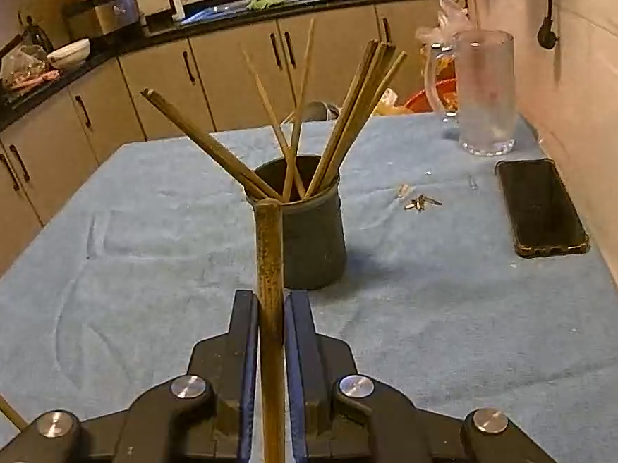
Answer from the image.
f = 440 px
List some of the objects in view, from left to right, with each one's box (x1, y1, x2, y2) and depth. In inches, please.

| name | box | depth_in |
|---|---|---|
| white bowl | [47, 39, 90, 70] | 58.0 |
| dark gray cup | [255, 155, 347, 290] | 14.1 |
| clear glass mug | [424, 30, 517, 156] | 18.9 |
| black smartphone | [495, 159, 589, 258] | 14.4 |

